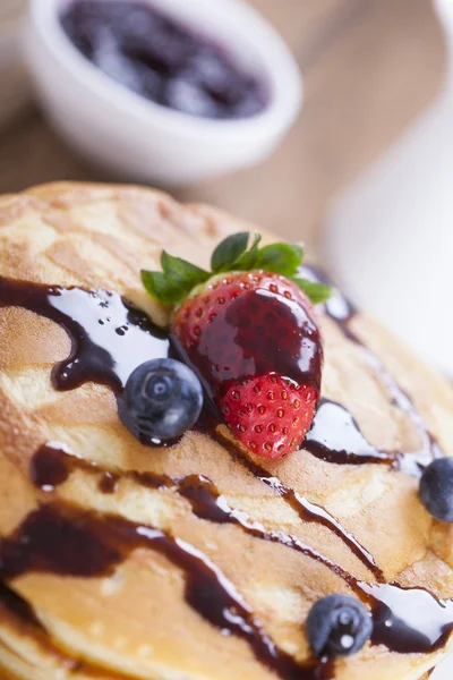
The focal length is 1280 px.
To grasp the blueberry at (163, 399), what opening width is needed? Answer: approx. 14mm
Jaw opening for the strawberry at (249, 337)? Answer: approx. 29mm
